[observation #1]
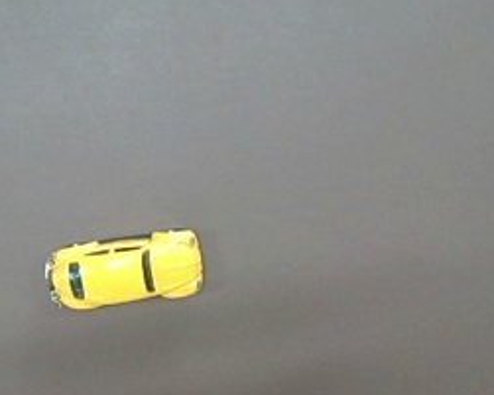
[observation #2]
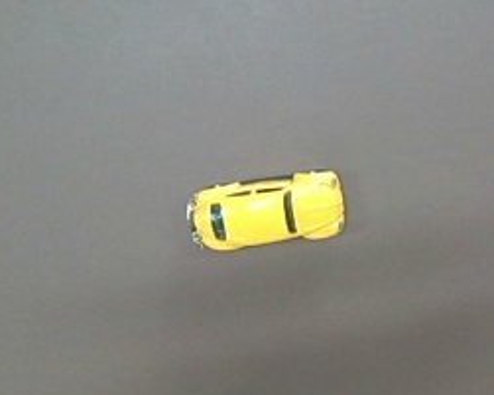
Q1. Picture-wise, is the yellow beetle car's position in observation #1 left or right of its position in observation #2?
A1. left

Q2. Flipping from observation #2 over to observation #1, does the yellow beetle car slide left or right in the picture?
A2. left

